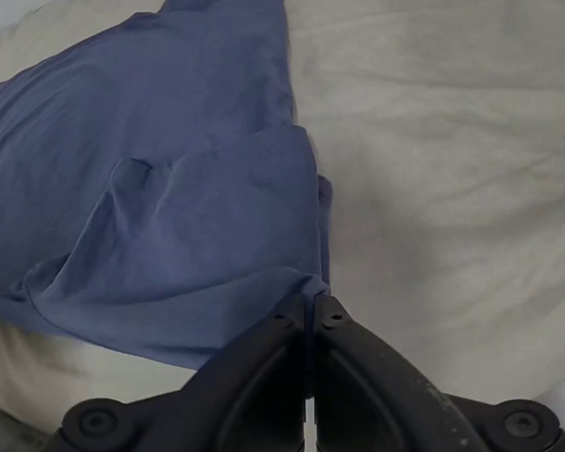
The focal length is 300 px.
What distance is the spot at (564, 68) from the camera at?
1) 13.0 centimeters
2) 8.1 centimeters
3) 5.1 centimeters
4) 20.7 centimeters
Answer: 4)
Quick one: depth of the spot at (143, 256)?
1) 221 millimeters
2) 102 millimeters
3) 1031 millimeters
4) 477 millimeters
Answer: 1)
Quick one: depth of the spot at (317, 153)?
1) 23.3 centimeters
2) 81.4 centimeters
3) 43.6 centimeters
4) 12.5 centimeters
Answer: 1)
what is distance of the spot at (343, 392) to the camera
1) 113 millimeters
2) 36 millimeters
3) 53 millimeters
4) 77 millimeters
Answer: 4)
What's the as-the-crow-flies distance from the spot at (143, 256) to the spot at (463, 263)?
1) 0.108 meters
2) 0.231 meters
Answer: 2)
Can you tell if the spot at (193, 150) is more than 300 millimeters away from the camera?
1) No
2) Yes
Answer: 1)
